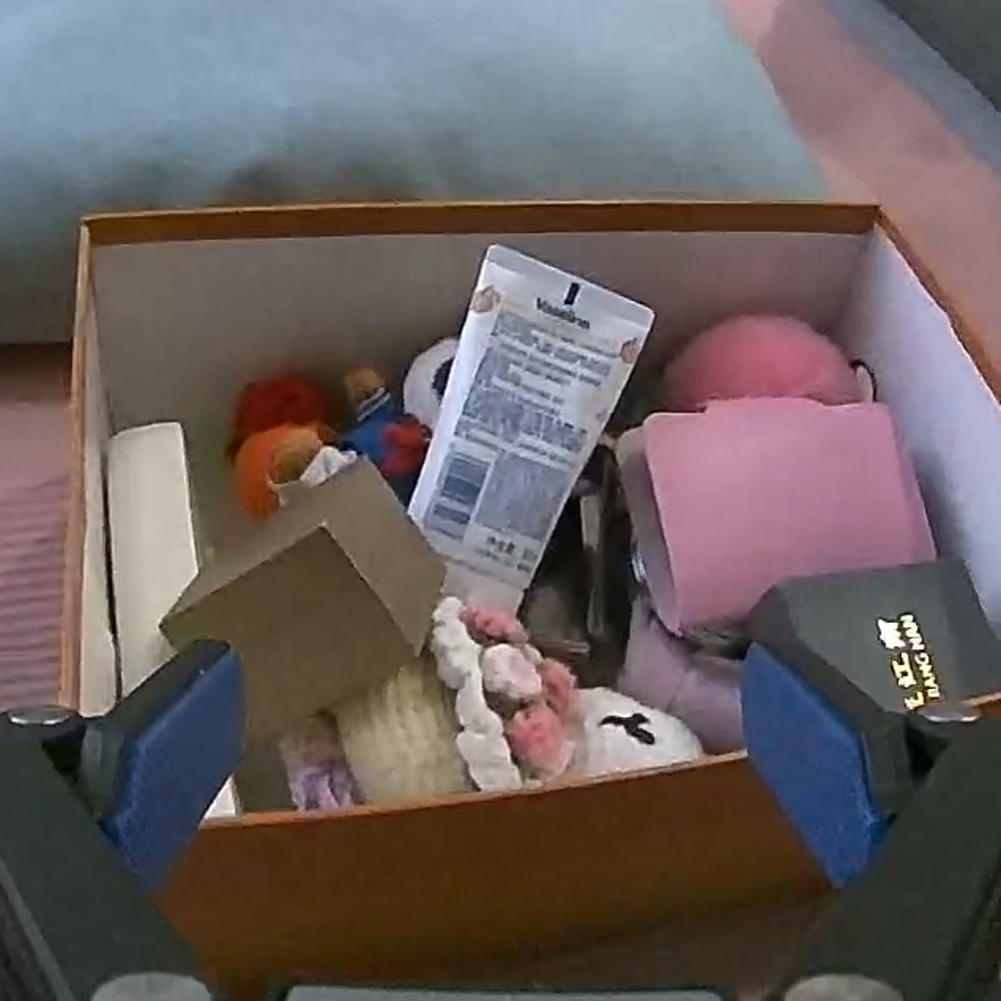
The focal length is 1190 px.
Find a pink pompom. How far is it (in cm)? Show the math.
Location: (744, 357)
Edge pixels: (669, 365), (845, 358)
Size in the image = √((845 − 669)² + (365 − 358)²) = 176 px
Physical size ≈ 6.0 cm
Distance from the camera = focal length × physical size ÷ size in the image = 1190 × 6.0 ÷ 176 = 40.6 cm
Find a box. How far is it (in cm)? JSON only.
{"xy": [193, 306], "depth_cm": 36.0}
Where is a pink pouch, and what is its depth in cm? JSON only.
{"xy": [762, 492], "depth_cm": 34.2}
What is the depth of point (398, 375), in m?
0.39
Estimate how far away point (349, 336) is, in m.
0.38
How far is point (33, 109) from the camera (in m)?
0.42
